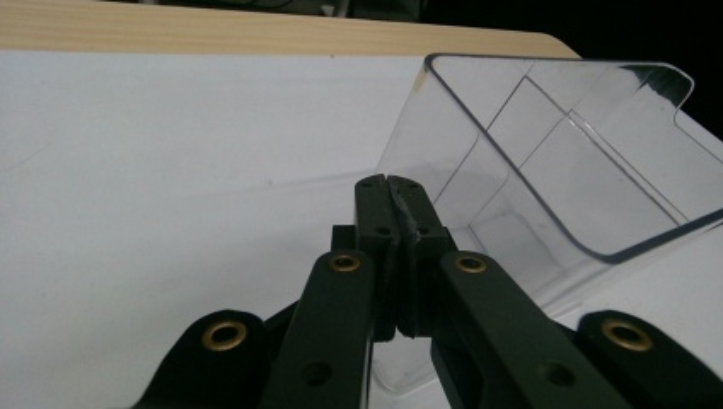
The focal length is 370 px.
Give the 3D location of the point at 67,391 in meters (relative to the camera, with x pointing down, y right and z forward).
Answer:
(0.057, -0.090, 0.113)

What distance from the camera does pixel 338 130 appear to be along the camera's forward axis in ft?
0.73

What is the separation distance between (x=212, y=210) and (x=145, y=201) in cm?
2.7

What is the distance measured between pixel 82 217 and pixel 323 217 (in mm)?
99

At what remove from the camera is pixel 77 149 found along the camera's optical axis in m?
0.17

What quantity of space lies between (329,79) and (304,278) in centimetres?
15.1

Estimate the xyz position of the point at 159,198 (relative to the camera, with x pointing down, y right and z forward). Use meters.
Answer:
(-0.003, -0.089, 0.162)

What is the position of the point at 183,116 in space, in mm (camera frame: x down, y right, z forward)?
(-47, -94, 195)

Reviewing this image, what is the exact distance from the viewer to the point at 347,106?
23.8 cm

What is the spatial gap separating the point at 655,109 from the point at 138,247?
22.1 centimetres

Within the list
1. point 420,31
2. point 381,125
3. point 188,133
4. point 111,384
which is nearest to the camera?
point 111,384

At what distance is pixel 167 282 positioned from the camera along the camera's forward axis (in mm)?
141

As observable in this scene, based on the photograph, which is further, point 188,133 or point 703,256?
point 703,256

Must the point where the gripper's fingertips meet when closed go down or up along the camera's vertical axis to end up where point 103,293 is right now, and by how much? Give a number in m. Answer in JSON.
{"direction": "down", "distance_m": 0.025}

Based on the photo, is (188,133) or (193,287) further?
(188,133)

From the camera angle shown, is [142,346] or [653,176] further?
[653,176]

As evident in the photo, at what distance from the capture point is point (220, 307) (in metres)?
0.14

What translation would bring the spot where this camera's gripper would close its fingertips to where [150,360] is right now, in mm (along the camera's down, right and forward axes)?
(45, -81, 10)

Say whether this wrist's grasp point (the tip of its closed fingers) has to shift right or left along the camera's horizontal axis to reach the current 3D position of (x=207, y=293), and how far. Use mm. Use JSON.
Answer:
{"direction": "left", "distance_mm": 69}

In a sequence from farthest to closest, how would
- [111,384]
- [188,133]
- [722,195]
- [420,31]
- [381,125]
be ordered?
[420,31]
[381,125]
[188,133]
[722,195]
[111,384]

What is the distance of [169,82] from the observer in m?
0.21

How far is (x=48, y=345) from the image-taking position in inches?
4.65

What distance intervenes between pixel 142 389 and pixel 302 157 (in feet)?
0.41

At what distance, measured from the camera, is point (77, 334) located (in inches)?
4.80

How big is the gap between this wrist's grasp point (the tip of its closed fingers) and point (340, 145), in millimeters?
112

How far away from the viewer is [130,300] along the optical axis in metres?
0.13

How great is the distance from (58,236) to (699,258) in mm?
362
